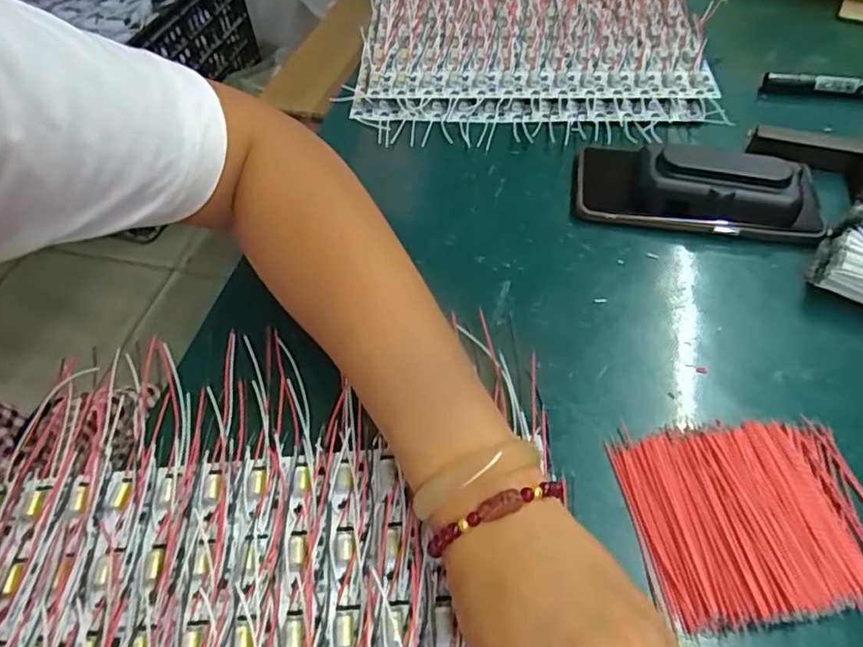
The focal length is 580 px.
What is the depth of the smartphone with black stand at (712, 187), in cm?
41.3
